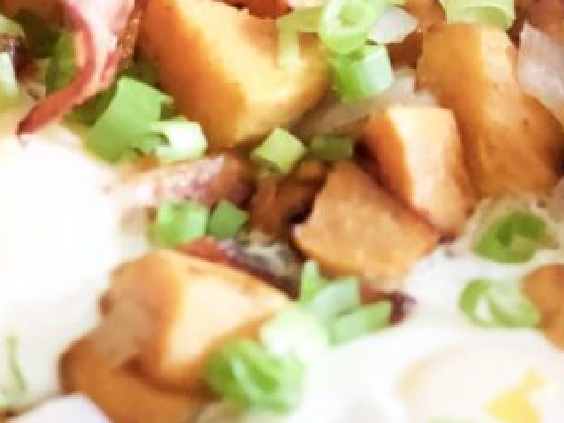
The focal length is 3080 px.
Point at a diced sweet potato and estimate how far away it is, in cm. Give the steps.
Position in the image: (179, 316)
Opposite edges: (91, 336), (281, 292)
Span in the image = √((281 − 91)² + (336 − 292)²) = 195 px
Physical span ≈ 3.1 cm
Depth = focal length × physical span / span in the image = 3080 × 3.1 / 195 = 49.0 cm
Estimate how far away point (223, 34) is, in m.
0.534
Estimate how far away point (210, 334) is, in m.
0.489
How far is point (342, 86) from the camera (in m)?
0.535
